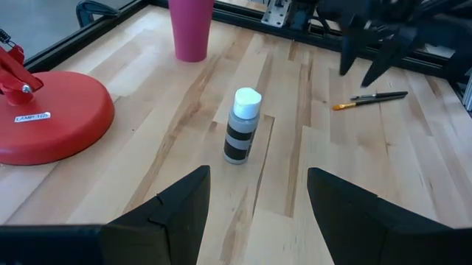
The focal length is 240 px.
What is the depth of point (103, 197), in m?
0.250
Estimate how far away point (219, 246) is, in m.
0.235
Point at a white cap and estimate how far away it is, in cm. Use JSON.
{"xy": [247, 103], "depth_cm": 23.5}
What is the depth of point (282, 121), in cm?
36.7
